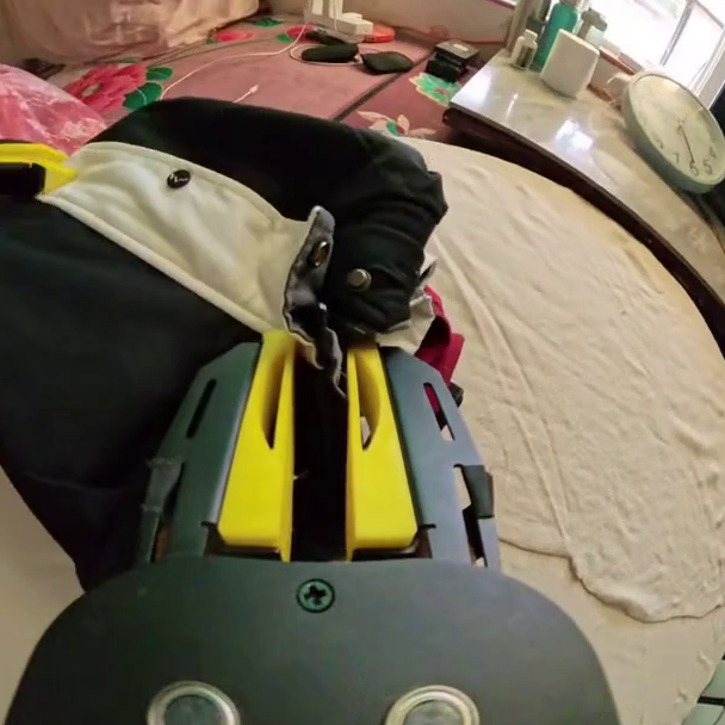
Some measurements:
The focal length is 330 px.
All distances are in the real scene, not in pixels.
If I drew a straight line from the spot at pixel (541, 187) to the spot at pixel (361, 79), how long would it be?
473 mm
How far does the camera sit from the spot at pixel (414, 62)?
629 mm
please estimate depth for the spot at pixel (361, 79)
567 mm
